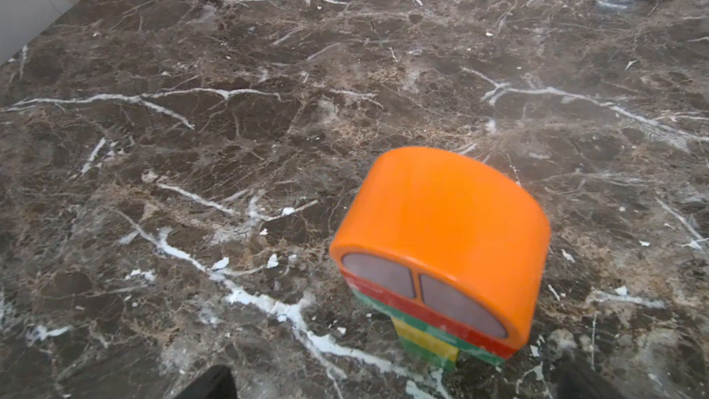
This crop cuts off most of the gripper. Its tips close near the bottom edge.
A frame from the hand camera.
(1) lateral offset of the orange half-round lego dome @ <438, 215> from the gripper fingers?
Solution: Right by 9 mm
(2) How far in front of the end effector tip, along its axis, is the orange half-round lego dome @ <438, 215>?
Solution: 11 mm
